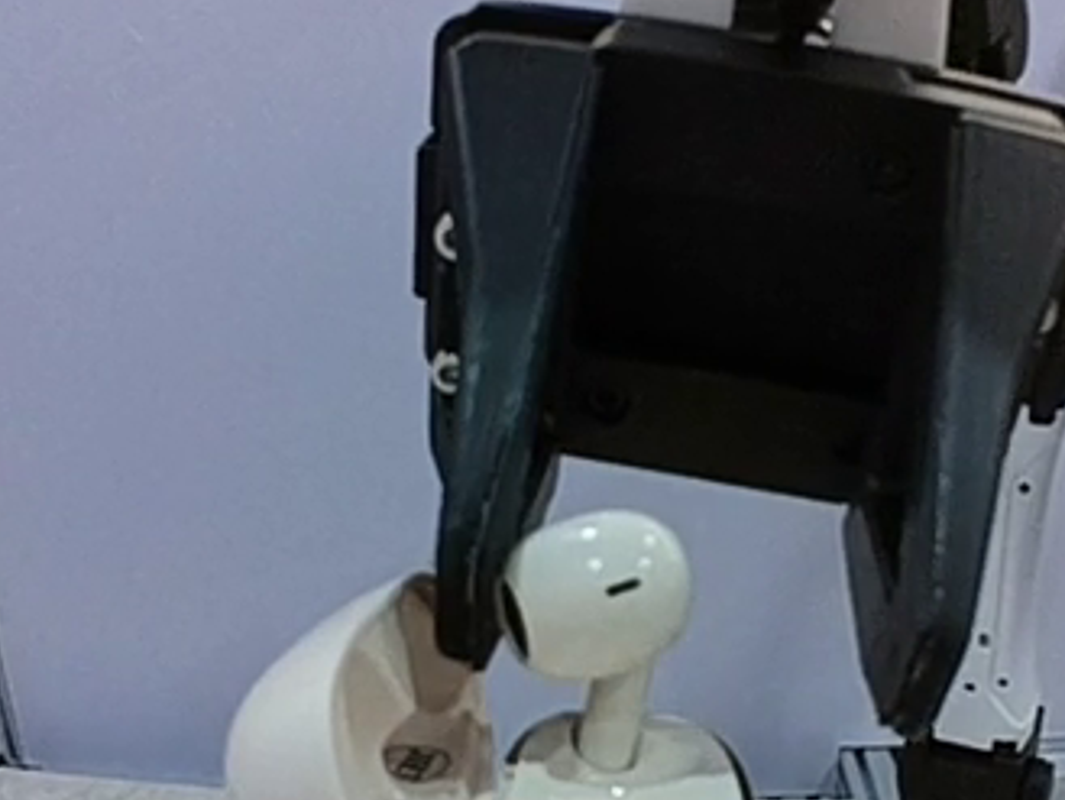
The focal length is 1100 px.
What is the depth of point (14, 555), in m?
0.842
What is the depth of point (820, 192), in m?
0.144
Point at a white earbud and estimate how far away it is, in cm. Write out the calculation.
Pixel: (597, 591)
Edges: (504, 599), (659, 656)
Span in the image = √((659 - 504)² + (656 - 599)²) = 165 px
Physical span ≈ 1.5 cm
Depth = focal length × physical span / span in the image = 1100 × 1.5 / 165 = 10.0 cm
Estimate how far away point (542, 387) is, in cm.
10.9
